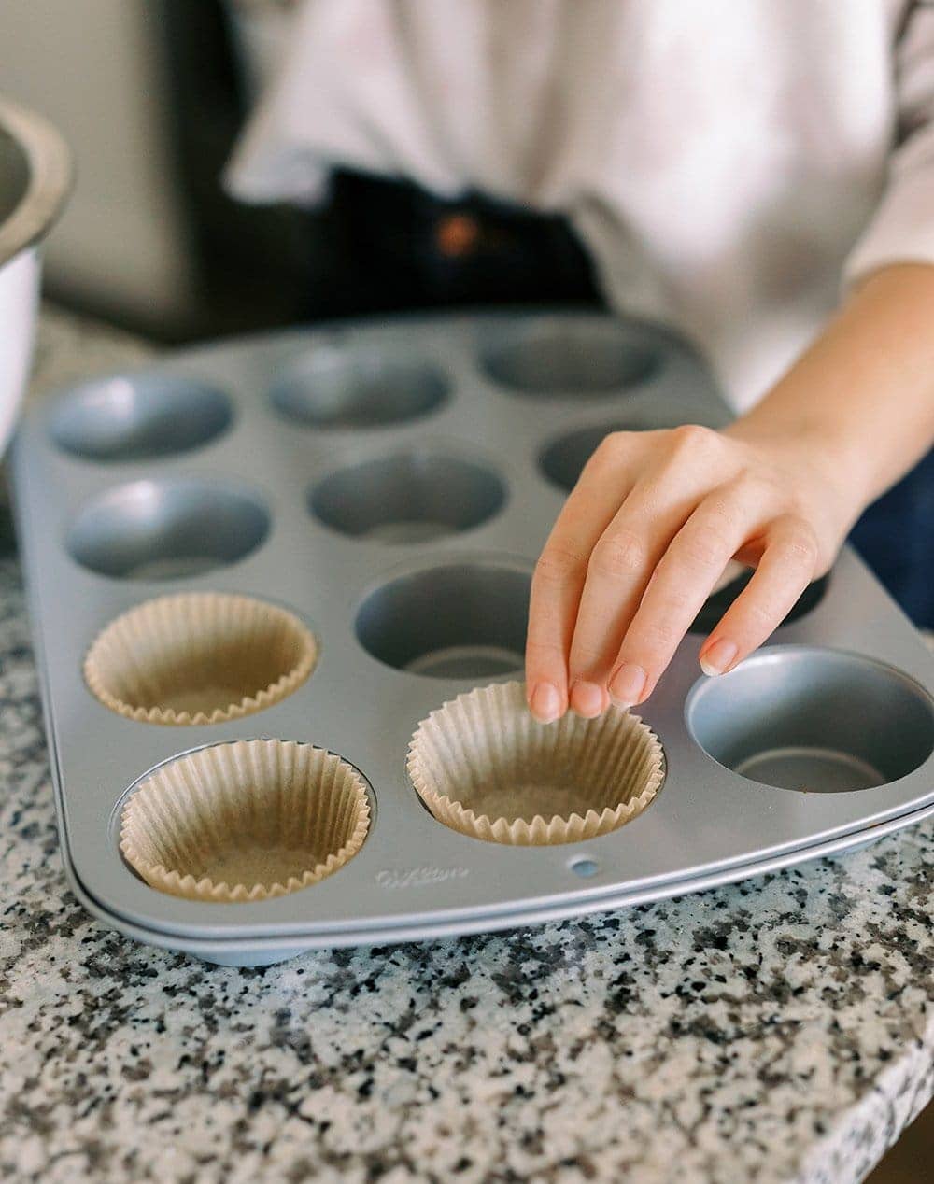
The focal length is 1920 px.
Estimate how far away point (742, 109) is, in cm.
63.5
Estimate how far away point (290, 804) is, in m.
0.510
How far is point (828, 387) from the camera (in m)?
0.549
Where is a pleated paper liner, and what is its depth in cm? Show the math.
Location: (531, 769)
Edges: (408, 760), (662, 779)
Apparent size = √((662 - 408)² + (779 - 760)²) = 255 px
True size ≈ 6.9 cm
Depth = focal length × true size / apparent size = 1920 × 6.9 / 255 = 52.0 cm
